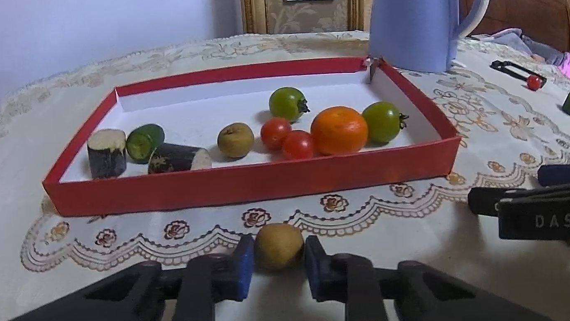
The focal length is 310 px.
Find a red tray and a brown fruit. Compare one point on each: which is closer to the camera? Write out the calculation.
Red tray: at (248, 191), depth ~ 19.8 cm
Brown fruit: at (279, 246), depth ~ 14.5 cm
Compare the depths: 14.5 < 19.8
Answer: brown fruit
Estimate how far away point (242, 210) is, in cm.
20.2
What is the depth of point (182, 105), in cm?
33.4
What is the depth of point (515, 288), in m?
0.131
